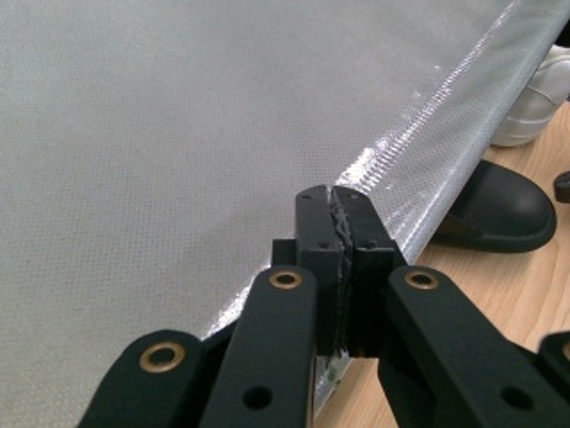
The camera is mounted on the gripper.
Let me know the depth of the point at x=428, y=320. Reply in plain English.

The photo places the point at x=428, y=320 at a depth of 63 millimetres.

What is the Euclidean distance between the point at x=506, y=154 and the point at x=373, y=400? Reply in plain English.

A string stretched from the point at x=506, y=154 to the point at x=373, y=400 would measure 291 millimetres.

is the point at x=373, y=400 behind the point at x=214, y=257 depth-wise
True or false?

True

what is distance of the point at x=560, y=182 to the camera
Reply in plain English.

Measured from the camera, the point at x=560, y=182 is 327 millimetres away.

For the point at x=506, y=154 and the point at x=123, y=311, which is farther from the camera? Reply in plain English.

Measured from the camera, the farther of the point at x=506, y=154 and the point at x=123, y=311 is the point at x=506, y=154.

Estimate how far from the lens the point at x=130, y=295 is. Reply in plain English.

From the look of it, the point at x=130, y=295 is 138 millimetres from the camera.

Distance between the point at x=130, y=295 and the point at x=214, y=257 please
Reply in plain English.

Measured point to point, the point at x=130, y=295 and the point at x=214, y=257 are 33 millimetres apart.

